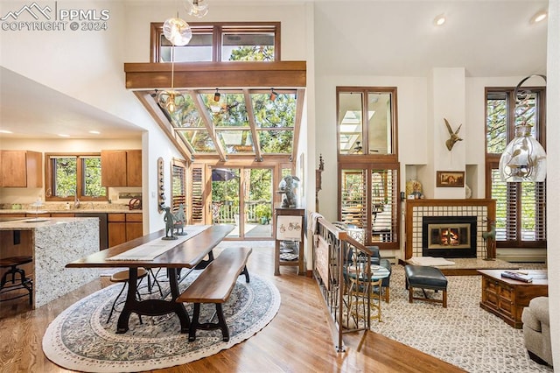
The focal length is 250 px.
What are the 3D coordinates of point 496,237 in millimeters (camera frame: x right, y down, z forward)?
(4613, 1090, 5293)

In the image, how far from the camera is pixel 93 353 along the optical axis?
2066 millimetres

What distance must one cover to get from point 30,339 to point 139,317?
90cm

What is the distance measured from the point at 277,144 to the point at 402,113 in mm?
2791

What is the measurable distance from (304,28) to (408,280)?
4.07m

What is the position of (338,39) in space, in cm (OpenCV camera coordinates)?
(107, -269, 456)

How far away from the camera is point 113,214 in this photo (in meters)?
4.90

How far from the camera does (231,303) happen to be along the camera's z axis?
2904 millimetres

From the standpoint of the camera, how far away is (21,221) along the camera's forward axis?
136 inches

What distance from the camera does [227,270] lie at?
272cm

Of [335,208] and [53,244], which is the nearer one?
[53,244]

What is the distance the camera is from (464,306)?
318 centimetres

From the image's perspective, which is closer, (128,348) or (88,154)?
(128,348)

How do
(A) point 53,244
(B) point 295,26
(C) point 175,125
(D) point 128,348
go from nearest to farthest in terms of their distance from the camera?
(D) point 128,348 < (A) point 53,244 < (B) point 295,26 < (C) point 175,125

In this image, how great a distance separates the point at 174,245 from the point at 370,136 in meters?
4.52

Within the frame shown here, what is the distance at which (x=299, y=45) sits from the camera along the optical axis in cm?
402

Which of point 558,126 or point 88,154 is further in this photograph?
point 88,154

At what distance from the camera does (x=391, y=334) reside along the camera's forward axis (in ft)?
8.16

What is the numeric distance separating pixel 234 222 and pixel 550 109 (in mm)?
6114

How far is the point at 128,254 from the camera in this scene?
235 cm

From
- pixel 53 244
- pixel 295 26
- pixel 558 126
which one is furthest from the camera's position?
pixel 295 26

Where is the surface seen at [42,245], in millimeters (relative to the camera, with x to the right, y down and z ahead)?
(-2890, 719, 3023)

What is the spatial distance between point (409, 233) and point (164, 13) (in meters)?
6.01
